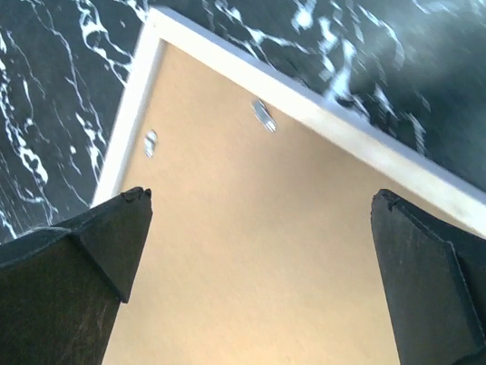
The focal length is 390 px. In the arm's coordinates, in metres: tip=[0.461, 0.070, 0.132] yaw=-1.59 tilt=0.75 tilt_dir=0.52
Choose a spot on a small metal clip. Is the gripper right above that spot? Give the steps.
Small metal clip: at (262, 114)
Going straight down, the gripper lands at: (337, 140)
Error right in the image ≈ -0.052 m
Error up in the image ≈ 0.013 m
Image right, in the arm's axes = (cos(yaw), sin(yaw)) = (cos(-1.59), sin(-1.59)) = (-0.019, -1.000)
Image up, in the arm's axes = (-sin(yaw), cos(yaw)) = (1.000, -0.019)
Move = error right * image right + error up * image up = -0.052 * (-0.019, -1.000) + 0.013 * (1.000, -0.019) = (0.014, 0.052) m
Target = tip + move = (0.461, 0.070) + (0.014, 0.052) = (0.475, 0.122) m
Length of the move = sqrt(0.014^2 + 0.052^2) = 0.054 m
Lined up (within 0.02 m)? 0.054 >= 0.02, so no
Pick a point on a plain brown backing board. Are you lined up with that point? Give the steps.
Plain brown backing board: at (259, 291)
Going straight down, the gripper lands at: (337, 140)
Error right in the image ≈ -0.058 m
Error up in the image ≈ -0.124 m
Image right, in the arm's axes = (cos(yaw), sin(yaw)) = (cos(-1.59), sin(-1.59)) = (-0.019, -1.000)
Image up, in the arm's axes = (-sin(yaw), cos(yaw)) = (1.000, -0.019)
Move = error right * image right + error up * image up = -0.058 * (-0.019, -1.000) + (-0.124) * (1.000, -0.019) = (-0.123, 0.060) m
Target = tip + move = (0.461, 0.070) + (-0.123, 0.060) = (0.338, 0.130) m
Length of the move = sqrt((-0.123)^2 + 0.060^2) = 0.137 m
Lined up (within 0.02 m)? 0.137 >= 0.02, so no
